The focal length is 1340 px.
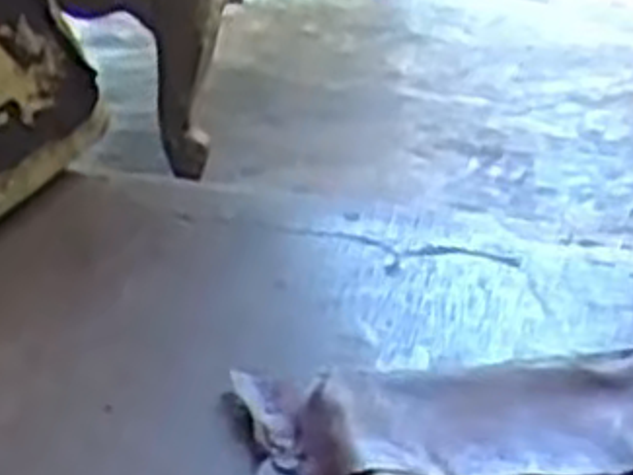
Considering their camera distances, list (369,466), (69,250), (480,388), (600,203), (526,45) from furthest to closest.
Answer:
(526,45), (600,203), (69,250), (480,388), (369,466)

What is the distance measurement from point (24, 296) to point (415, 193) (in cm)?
74.9

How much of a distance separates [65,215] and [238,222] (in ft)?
0.60

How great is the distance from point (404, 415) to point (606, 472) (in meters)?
0.15

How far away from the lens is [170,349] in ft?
3.67

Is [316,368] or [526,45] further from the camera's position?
[526,45]

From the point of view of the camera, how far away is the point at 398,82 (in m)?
2.24

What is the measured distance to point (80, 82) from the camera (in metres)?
1.46

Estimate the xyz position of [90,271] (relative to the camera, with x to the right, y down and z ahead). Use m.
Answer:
(-0.217, 0.033, 1.286)

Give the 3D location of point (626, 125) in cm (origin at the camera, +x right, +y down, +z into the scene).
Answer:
(48.0, -17.3, 209.4)

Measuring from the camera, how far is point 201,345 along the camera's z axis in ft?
3.69

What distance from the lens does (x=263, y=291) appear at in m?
1.23

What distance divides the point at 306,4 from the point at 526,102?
26.08 inches

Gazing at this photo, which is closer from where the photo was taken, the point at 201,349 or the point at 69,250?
the point at 201,349

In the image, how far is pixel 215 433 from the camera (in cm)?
103.8

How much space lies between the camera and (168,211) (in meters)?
1.40

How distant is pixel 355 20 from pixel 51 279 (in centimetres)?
144.9

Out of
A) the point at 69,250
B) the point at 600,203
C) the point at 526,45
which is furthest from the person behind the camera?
the point at 526,45

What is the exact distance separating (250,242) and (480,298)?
0.810 feet

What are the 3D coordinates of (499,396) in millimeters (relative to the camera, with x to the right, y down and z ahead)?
(144, 125, 1052)

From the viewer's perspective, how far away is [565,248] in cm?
135.8

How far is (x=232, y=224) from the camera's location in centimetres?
136.2

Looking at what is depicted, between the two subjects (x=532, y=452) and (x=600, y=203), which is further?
(x=600, y=203)
